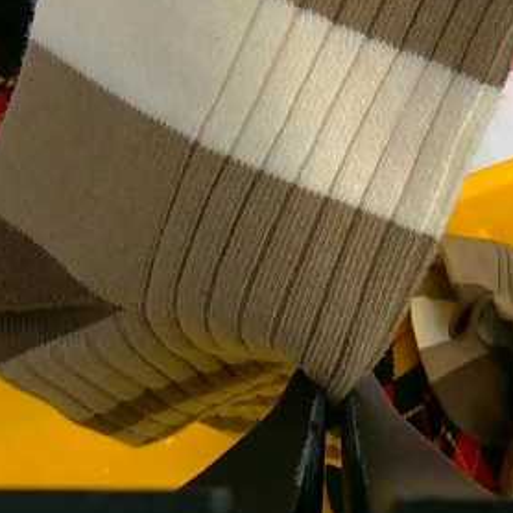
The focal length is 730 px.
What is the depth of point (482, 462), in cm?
33.4
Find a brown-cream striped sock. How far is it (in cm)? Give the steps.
Pixel: (281, 13)
Opposite edges: (38, 9), (461, 174)
Apparent size = √((461 − 38)² + (174 − 9)²) = 454 px
Real size ≈ 6.9 cm
Depth = focal length × real size / apparent size = 730 × 6.9 / 454 = 11.1 cm
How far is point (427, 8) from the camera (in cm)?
10.2
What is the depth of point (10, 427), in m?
0.26
